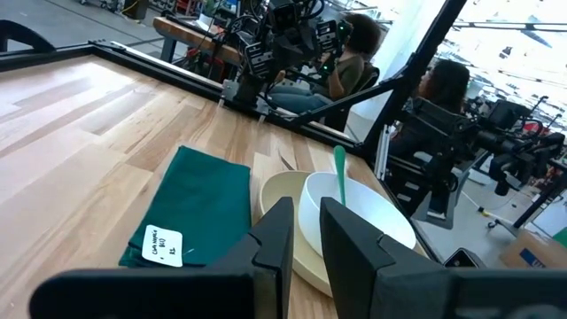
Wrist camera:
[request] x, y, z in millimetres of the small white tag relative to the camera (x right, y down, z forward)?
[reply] (-116, 73, 269)
